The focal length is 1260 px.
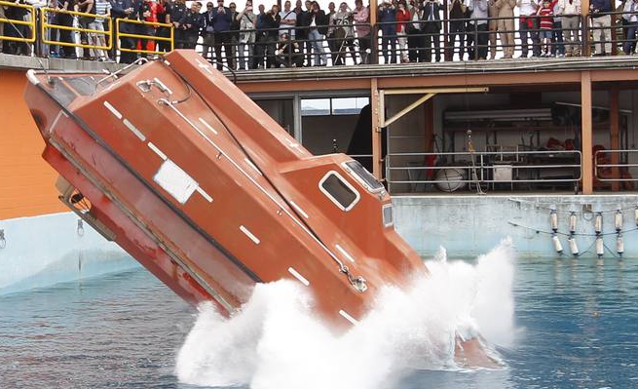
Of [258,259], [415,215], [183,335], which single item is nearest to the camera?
[258,259]

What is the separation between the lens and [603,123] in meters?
31.9

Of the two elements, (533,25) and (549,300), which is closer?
(549,300)

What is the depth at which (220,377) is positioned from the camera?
1382cm

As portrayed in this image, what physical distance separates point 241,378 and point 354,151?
1938cm

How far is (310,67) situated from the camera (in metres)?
29.5

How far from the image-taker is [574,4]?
2824 cm

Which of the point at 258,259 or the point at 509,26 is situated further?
the point at 509,26

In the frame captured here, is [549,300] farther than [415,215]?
No

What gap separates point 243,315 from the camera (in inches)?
519

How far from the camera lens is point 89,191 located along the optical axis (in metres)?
13.7

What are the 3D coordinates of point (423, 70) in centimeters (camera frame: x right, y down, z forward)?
(235, -279, 2834)

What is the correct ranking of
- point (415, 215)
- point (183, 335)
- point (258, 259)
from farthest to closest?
point (415, 215) → point (183, 335) → point (258, 259)

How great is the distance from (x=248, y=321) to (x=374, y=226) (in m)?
1.64

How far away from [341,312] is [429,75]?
16.2 m

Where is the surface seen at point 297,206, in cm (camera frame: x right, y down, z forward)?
(-22, 12, 1314)

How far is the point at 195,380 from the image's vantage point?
45.3 feet

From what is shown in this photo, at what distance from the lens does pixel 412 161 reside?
106 feet

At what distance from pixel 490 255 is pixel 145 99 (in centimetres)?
683

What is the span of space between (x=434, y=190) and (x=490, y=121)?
278 cm

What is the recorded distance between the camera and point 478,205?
26.7 m

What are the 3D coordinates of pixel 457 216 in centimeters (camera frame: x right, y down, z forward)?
(294, 47, 2690)

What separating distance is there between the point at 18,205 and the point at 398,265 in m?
11.5
